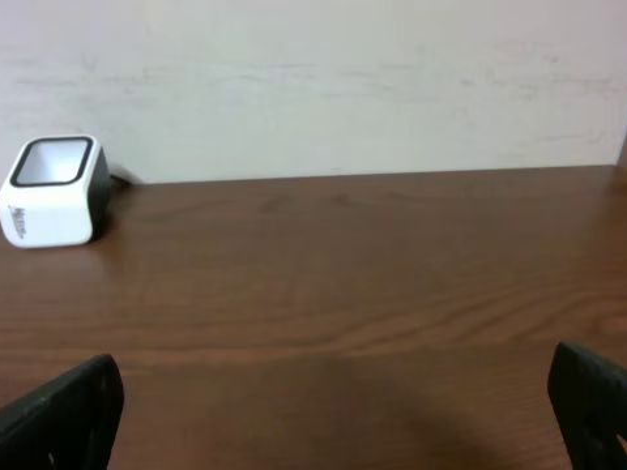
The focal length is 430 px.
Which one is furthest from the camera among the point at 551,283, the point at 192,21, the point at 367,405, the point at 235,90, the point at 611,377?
the point at 235,90

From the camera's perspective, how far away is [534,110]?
598 millimetres

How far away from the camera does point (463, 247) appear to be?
17.78 inches

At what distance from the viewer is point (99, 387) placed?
88mm

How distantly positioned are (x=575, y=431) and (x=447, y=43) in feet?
1.819

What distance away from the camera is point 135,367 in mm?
316

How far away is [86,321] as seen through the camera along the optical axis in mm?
360

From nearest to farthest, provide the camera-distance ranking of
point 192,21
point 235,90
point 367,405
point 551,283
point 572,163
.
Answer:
point 367,405 → point 551,283 → point 192,21 → point 235,90 → point 572,163

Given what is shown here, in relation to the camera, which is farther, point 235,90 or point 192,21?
point 235,90

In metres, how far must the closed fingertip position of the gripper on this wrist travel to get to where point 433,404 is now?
0.220

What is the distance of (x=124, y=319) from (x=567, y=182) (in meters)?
0.595

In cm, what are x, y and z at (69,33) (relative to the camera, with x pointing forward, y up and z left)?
(50.2, 23.7, 28.6)

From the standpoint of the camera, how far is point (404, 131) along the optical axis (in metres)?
0.597

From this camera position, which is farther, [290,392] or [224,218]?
[224,218]

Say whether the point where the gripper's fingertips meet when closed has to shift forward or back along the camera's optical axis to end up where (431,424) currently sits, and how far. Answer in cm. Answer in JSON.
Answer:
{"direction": "forward", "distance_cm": 17.6}

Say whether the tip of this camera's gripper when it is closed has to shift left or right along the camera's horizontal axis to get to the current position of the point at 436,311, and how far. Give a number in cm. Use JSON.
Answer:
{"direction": "right", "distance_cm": 10.5}

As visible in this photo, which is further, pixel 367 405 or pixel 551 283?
pixel 551 283

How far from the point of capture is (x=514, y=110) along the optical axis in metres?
0.595

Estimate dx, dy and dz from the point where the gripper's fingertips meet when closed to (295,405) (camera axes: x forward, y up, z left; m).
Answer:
(0.192, -0.081, 0.014)

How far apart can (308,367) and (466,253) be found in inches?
8.77

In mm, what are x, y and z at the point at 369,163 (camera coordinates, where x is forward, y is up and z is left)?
(617, 104, -82)

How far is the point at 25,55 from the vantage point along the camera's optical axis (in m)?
0.510

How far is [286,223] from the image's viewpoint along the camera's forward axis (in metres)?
0.499

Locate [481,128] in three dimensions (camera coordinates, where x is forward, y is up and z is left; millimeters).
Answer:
(605, 154, -244)

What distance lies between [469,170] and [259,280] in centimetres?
39.6

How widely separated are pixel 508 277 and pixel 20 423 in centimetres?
41.2

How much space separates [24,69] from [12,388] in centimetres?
40.1
